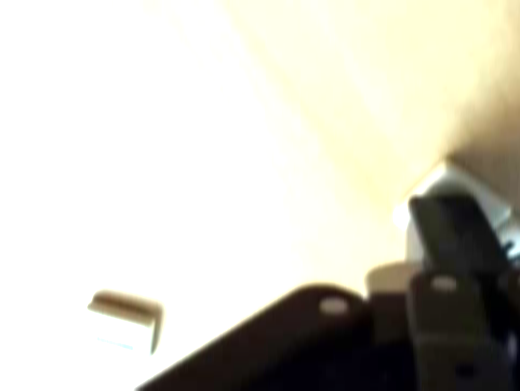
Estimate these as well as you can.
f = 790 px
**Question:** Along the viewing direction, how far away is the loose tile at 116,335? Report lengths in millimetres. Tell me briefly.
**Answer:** 206 millimetres.

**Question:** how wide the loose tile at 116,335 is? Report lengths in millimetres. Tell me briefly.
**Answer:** 19 millimetres

